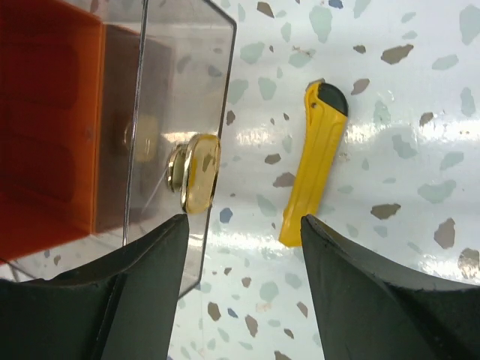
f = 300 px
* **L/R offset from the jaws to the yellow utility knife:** right by 0.057m
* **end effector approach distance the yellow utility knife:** 0.094m
